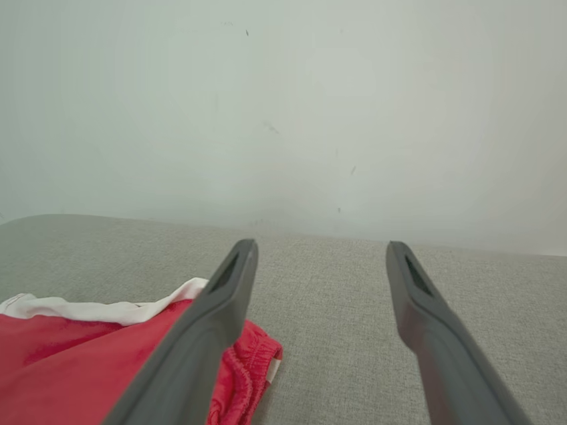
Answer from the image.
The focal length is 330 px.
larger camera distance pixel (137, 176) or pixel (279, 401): Pixel (137, 176).
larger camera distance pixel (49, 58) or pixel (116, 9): Pixel (49, 58).
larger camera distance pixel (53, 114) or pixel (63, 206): Pixel (63, 206).
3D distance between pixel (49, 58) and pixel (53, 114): 12.5 centimeters.
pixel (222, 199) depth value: 75.5 centimeters.
